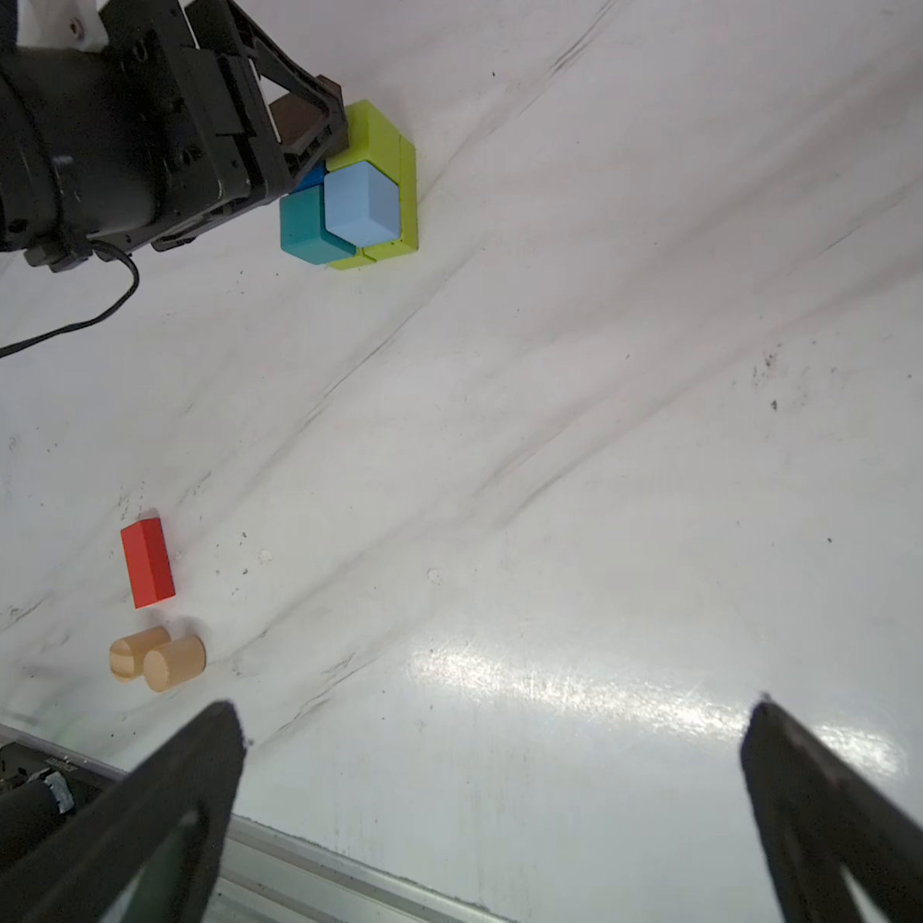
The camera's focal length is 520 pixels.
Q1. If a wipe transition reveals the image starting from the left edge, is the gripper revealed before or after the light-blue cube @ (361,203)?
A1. After

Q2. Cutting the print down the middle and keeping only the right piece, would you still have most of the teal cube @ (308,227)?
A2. No

